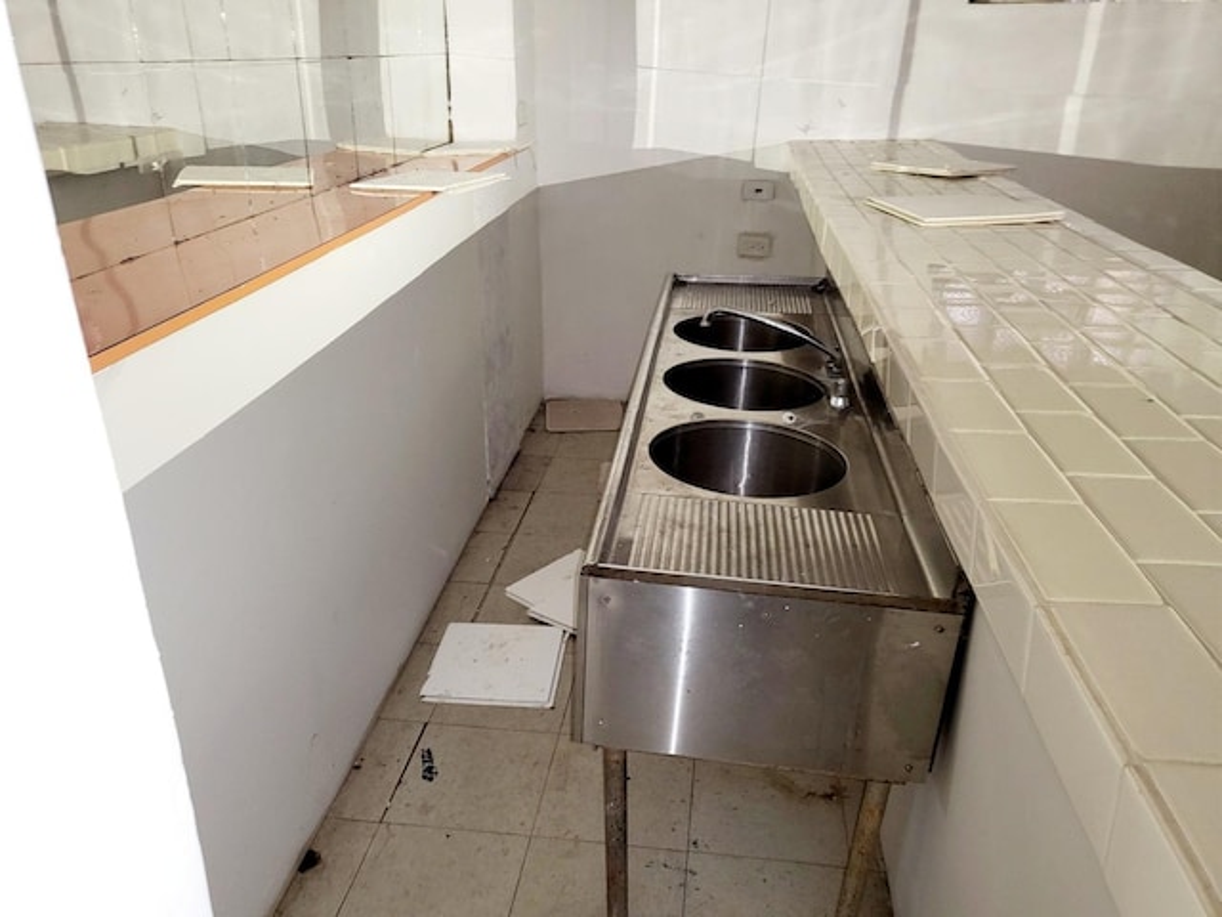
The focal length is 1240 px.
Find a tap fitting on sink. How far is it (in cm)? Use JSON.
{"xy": [804, 339], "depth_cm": 211.9}
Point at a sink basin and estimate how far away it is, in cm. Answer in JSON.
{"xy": [747, 459], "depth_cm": 202.7}
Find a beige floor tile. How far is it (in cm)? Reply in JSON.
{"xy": [476, 780], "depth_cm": 231.7}
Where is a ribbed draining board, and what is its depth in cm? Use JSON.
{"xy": [760, 543], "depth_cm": 161.6}
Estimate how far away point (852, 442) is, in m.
1.92
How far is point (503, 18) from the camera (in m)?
3.17
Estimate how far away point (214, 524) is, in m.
1.77
